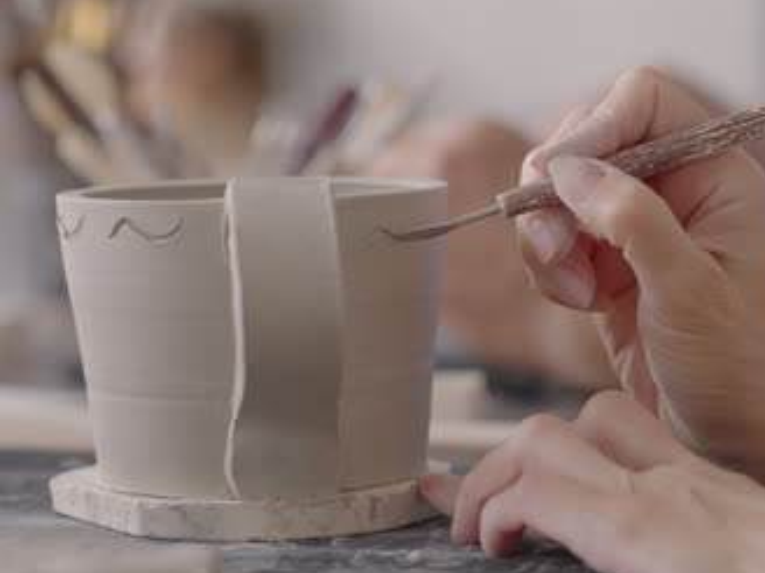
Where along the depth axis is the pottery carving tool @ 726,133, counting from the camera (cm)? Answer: 71.6
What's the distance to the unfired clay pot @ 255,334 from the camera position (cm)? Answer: 68.3
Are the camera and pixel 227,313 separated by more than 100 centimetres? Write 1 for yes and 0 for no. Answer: 0
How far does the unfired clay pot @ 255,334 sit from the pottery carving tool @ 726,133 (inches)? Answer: 5.4
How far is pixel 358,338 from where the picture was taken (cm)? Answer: 71.3
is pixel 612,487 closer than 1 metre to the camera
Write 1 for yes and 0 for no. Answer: 1
